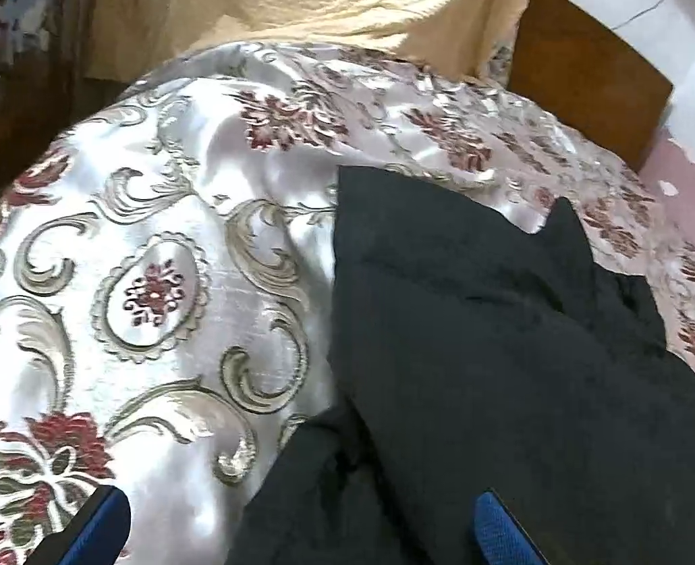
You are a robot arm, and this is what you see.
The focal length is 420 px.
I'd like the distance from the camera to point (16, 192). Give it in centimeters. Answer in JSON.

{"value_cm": 22.6}

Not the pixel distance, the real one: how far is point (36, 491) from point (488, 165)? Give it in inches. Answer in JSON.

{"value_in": 24.8}

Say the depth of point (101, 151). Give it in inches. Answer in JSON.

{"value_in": 10.7}

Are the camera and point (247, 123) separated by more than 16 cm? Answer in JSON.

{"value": true}

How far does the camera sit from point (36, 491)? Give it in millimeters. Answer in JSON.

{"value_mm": 109}

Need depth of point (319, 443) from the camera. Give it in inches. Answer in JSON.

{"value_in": 6.9}

